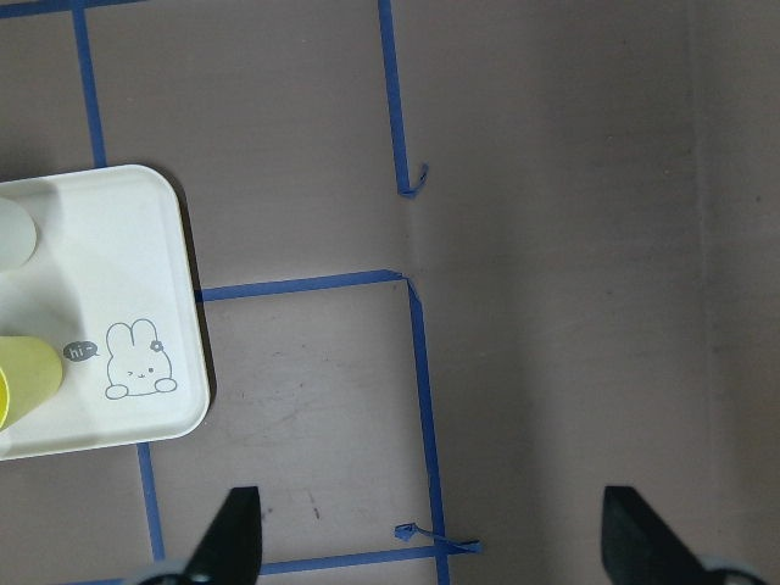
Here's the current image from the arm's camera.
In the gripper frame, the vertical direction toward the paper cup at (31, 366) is down.
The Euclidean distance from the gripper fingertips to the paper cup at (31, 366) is 39.2 centimetres.
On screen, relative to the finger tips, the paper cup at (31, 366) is higher.
